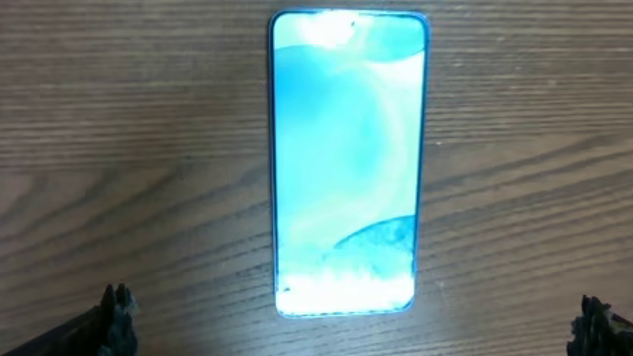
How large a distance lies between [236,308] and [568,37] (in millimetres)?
228

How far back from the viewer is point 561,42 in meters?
0.229

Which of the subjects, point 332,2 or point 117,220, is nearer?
point 332,2

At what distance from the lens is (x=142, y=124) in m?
0.227

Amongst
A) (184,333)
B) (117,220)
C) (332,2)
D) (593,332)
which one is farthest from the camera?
(184,333)

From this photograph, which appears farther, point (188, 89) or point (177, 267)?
point (177, 267)

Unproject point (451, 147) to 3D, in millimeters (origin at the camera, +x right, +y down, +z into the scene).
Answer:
(72, -16, 241)

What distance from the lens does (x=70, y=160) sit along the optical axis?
230mm

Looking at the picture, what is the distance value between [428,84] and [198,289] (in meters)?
0.162

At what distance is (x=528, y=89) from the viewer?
23.5 centimetres

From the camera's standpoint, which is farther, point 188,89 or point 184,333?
point 184,333

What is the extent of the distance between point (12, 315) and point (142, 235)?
79 millimetres

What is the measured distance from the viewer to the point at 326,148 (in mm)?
227

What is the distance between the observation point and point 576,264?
0.268 meters

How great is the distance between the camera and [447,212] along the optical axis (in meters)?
0.252

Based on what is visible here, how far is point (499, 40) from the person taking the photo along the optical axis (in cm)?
22.7

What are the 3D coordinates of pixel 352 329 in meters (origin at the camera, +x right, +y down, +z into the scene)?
(0.021, 0.087, 0.268)

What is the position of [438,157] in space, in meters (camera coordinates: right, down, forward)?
(0.066, -0.011, 0.242)

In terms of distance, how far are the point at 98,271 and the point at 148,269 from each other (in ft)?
0.079

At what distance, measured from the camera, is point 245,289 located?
0.838 feet

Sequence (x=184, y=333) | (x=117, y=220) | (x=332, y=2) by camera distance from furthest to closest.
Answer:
(x=184, y=333), (x=117, y=220), (x=332, y=2)

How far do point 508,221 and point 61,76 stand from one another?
23.9 centimetres

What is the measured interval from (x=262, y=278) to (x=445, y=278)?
4.09 inches
